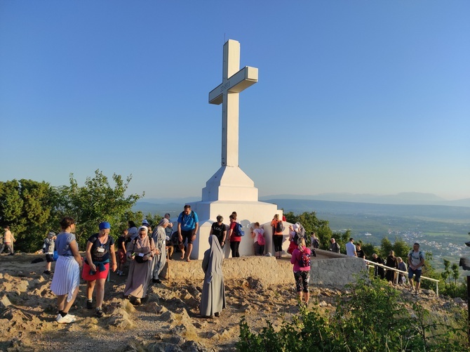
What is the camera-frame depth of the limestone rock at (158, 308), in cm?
539.5
